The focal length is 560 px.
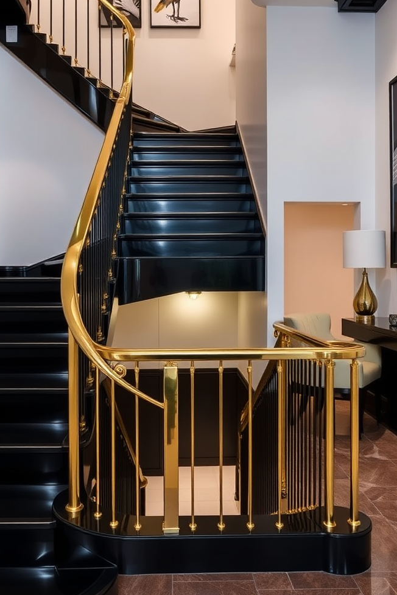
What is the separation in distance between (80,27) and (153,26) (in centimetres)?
109

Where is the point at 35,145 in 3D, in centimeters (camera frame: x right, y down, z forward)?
(-179, -167, 607)

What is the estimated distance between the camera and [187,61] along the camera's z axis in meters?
8.40

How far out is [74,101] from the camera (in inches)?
241

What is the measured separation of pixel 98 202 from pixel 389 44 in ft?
10.9

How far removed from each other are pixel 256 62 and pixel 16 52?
261cm

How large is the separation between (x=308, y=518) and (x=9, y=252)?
4514 millimetres

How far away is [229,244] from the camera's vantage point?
5.36 m

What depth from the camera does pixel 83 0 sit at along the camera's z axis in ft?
26.4

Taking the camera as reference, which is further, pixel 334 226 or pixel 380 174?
pixel 334 226

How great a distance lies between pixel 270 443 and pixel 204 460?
3969 mm

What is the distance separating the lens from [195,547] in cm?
250

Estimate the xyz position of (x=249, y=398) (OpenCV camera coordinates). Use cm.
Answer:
(27, 53, 299)

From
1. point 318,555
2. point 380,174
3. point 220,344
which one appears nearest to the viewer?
point 318,555

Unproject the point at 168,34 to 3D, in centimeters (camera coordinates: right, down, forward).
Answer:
(-46, -395, 838)

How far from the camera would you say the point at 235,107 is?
7726 millimetres

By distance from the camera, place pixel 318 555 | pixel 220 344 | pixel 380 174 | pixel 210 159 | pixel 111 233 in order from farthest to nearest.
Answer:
pixel 220 344
pixel 210 159
pixel 380 174
pixel 111 233
pixel 318 555

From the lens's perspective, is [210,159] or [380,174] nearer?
[380,174]

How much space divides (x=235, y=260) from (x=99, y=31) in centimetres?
461

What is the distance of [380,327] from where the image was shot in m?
4.47

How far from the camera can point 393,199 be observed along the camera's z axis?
5.04 metres

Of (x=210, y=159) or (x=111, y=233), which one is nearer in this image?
(x=111, y=233)

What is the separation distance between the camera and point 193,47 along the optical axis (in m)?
8.40
